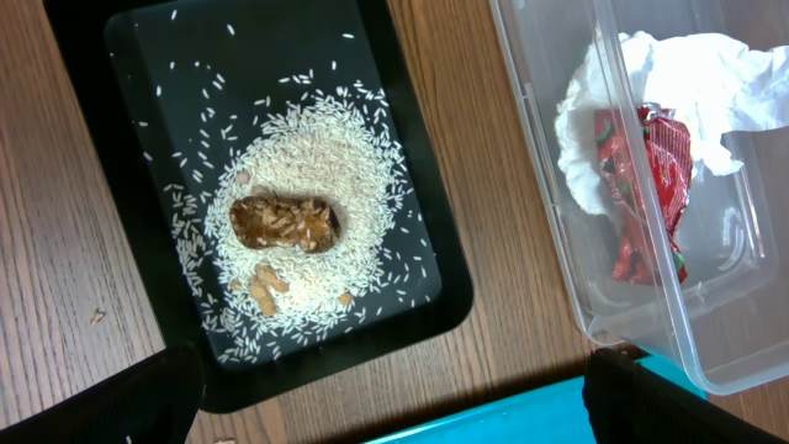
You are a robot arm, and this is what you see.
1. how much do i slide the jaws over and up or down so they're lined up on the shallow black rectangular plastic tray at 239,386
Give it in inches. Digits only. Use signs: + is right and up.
[-4.1, -5.6]
